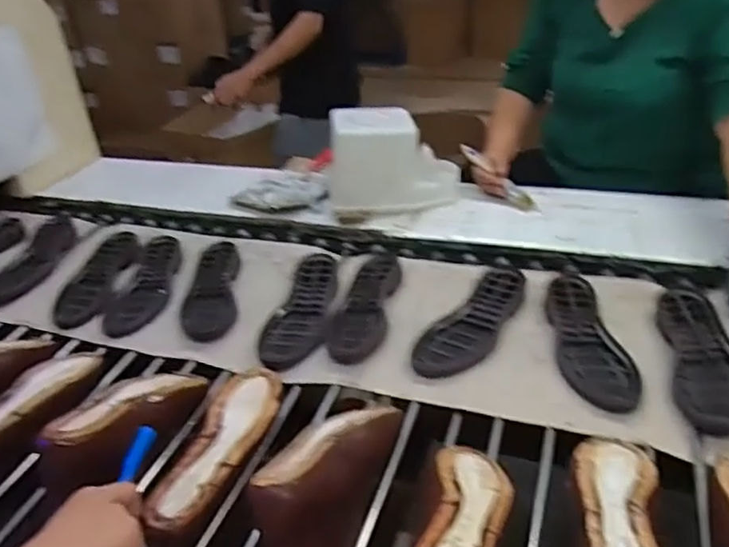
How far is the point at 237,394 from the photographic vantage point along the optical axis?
0.793 metres

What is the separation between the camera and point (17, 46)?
4.570 ft

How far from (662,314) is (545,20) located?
72.1cm

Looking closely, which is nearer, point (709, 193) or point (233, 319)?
point (233, 319)

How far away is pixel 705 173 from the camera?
1196 mm

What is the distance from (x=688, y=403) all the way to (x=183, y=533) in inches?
24.26

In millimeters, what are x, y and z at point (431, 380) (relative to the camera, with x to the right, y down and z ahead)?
(91, 146, 879)

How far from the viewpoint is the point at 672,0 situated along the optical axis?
1164 mm

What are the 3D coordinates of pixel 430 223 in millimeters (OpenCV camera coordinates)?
(125, -95, 1223)

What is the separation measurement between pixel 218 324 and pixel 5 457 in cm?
35.6

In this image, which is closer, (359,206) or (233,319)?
(233,319)

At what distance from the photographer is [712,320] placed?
0.891 meters

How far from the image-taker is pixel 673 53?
3.896ft

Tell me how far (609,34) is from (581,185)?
0.302m

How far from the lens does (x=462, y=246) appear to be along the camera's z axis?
1.166 m

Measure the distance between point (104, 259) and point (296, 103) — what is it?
44.96 inches

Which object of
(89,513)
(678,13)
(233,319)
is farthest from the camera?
(678,13)

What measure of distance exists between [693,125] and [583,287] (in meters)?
0.454

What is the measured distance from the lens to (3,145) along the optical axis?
4.670 feet

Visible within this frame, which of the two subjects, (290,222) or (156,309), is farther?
(290,222)

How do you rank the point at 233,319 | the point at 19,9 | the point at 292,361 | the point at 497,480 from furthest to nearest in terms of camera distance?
the point at 19,9, the point at 233,319, the point at 292,361, the point at 497,480

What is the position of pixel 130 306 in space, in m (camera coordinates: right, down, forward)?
(-0.403, 0.057, 1.106)

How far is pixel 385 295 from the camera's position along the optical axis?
1.031 m
